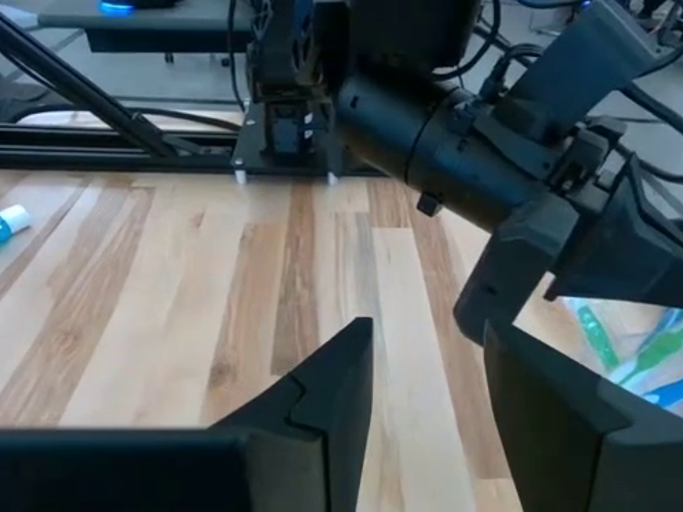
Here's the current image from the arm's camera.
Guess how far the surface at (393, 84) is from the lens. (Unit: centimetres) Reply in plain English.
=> Close to 22.1 centimeters.
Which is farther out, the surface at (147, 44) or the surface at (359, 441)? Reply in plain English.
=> My answer is the surface at (147, 44).
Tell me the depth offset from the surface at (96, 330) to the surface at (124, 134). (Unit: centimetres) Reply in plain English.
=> Something like 15.8 centimeters.
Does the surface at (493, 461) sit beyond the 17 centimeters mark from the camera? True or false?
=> true
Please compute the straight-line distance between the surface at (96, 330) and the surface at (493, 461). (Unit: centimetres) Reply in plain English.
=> 31.0 centimeters
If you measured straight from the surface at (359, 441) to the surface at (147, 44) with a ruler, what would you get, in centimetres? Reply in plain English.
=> roughly 93.6 centimeters
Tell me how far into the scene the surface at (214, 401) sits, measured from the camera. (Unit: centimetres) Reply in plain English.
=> Around 32.9 centimeters.
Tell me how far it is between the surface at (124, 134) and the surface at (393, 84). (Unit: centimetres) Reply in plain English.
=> About 41.2 centimeters, straight-line.
